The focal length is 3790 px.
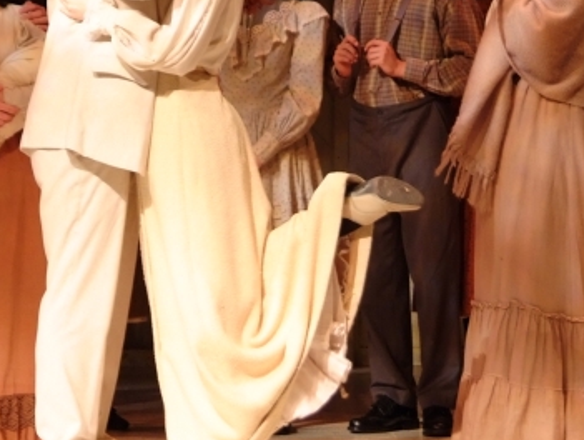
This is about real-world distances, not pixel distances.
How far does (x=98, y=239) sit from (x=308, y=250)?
1.70 feet

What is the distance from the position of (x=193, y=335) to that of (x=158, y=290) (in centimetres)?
21

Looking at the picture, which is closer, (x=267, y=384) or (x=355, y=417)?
(x=267, y=384)

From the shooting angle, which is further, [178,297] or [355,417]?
[355,417]

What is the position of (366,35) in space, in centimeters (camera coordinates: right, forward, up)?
(25, 1252, 61)

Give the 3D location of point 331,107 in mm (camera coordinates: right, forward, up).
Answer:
(169, 15999, 474)

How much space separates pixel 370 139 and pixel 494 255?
2.39 metres

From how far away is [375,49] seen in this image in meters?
12.1

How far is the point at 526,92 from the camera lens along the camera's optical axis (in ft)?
33.0

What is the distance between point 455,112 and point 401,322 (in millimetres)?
749

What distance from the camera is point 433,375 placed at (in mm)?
12192

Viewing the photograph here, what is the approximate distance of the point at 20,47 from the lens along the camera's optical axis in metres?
11.6

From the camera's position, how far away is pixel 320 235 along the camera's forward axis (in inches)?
366

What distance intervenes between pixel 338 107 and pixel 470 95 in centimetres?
576

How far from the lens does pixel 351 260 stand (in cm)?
967

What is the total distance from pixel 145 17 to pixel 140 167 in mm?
376

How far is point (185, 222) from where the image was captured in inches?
363

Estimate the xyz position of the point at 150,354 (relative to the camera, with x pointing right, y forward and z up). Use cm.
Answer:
(-59, 1593, -56)

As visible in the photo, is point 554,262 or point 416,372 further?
point 416,372

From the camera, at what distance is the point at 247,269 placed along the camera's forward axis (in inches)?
365

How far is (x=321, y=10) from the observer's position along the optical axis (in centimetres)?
1242
